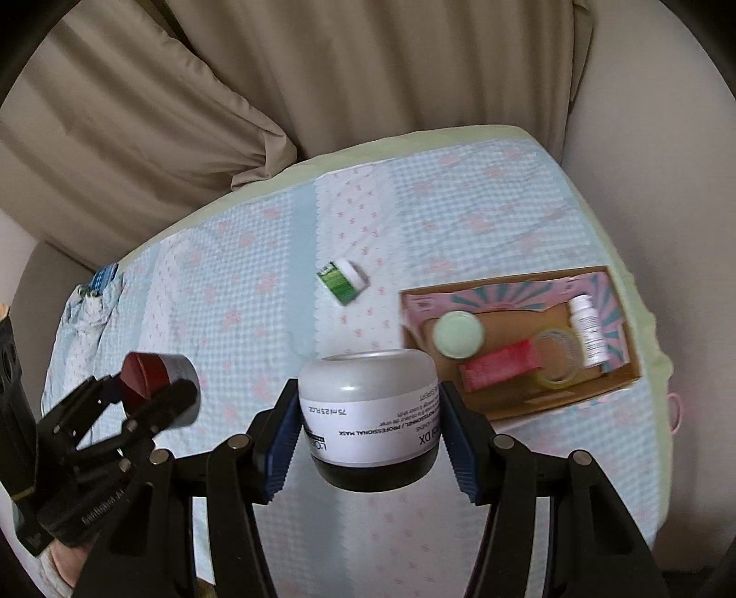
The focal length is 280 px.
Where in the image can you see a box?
(520, 405)

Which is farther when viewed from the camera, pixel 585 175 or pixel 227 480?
pixel 585 175

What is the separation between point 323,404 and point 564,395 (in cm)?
32.3

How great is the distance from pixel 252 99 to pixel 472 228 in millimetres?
620

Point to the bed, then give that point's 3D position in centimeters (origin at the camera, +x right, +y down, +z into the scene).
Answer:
[231, 295], at (-30.0, -3.7, 56.0)

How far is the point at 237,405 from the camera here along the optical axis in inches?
18.03

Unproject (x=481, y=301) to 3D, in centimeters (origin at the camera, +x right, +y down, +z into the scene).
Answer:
(15.6, -1.6, 37.2)

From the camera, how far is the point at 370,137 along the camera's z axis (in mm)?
701

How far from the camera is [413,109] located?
2.081ft

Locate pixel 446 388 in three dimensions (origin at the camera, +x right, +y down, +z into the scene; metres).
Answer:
(0.031, 0.030, 0.106)

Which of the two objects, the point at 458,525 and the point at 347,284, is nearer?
the point at 458,525

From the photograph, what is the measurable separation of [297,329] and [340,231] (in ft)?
0.70

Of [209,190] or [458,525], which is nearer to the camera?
[458,525]

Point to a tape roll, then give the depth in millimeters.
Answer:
(556,356), 349 millimeters

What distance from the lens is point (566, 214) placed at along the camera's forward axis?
1.407 feet

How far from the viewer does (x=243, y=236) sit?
623mm

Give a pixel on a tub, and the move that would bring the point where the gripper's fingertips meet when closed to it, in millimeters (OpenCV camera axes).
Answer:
(343, 281), offset (-42, -85, 311)

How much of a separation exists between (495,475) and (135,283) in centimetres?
107.1

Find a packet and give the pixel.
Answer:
[499,366]

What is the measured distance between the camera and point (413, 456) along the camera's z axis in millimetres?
88

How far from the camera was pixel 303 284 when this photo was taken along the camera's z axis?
1.712 feet

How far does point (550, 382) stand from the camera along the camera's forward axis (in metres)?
0.32

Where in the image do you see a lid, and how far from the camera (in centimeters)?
[459,334], 36.9 centimeters
